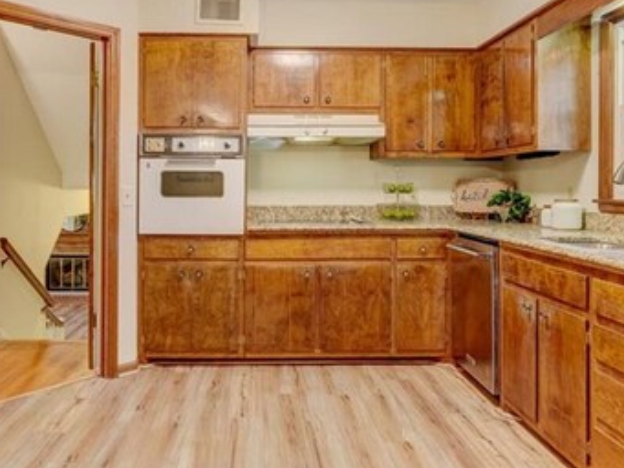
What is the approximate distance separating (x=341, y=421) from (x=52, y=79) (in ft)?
11.8

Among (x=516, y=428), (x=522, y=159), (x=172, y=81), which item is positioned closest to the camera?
(x=516, y=428)

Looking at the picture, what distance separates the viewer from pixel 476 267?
3.00 m

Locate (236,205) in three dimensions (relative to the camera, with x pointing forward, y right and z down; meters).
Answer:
(3.26, -0.50, -0.20)

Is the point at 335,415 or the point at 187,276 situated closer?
the point at 335,415

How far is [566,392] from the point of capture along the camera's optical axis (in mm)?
2231

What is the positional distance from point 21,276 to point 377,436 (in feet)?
11.0

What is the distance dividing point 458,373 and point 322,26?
257 cm

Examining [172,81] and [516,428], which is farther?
[172,81]

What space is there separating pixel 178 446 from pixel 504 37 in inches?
122

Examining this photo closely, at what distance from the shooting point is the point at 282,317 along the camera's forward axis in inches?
132

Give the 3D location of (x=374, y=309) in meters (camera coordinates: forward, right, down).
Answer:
(3.40, 0.39, 0.48)

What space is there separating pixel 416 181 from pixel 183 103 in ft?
6.19

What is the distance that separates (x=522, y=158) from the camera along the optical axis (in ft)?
12.1

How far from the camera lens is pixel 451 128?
12.2 feet

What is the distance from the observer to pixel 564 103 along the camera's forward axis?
2.98 m

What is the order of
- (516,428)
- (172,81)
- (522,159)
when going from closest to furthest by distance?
1. (516,428)
2. (172,81)
3. (522,159)

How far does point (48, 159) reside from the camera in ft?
15.4

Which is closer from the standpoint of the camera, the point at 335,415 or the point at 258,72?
the point at 335,415

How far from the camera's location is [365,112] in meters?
3.63

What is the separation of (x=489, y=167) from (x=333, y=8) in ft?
5.66

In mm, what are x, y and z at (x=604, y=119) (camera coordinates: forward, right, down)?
(2848, 1577, -638)

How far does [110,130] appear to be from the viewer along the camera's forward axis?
9.83 feet
